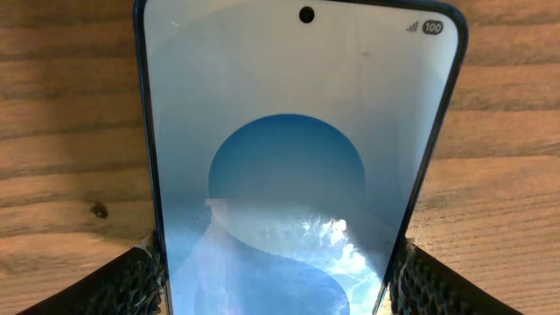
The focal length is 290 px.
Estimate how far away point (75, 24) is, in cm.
6.9
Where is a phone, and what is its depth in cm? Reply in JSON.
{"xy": [298, 87], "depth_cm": 6.8}
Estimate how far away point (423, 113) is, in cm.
7.2
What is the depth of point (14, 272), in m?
0.10
